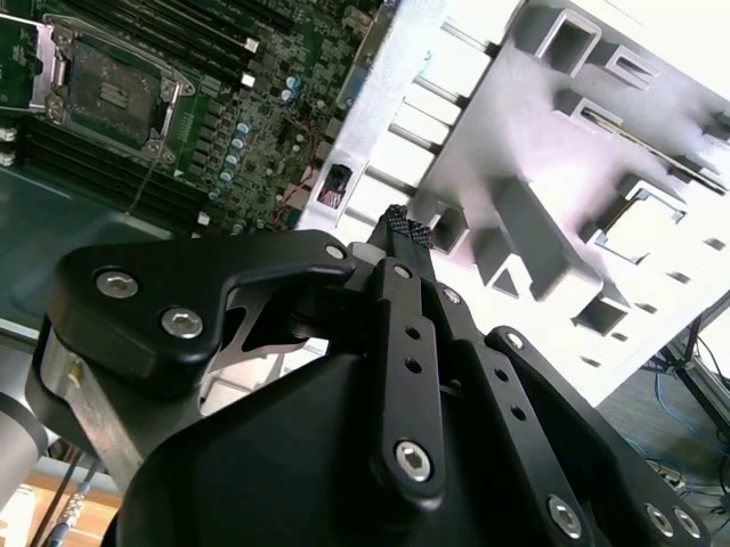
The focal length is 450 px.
Tell me how far into the scene the point at x=691, y=336 sits, measured from the camera.
A. 519 millimeters B. 1677 millimeters C. 1135 millimeters D. 768 millimeters
Answer:
C. 1135 millimeters
Estimate the distance between the camera and the point at x=706, y=424.
A. 1709 millimeters B. 2886 millimeters
Answer:
A. 1709 millimeters
What's the z-distance of the point at x=189, y=361 from the camera?
A. 69 millimeters B. 37 millimeters
Answer:
A. 69 millimeters
What distance is the point at x=550, y=467 from the camera at?
A. 73 millimeters B. 38 millimeters C. 278 millimeters D. 143 millimeters
Answer:
A. 73 millimeters
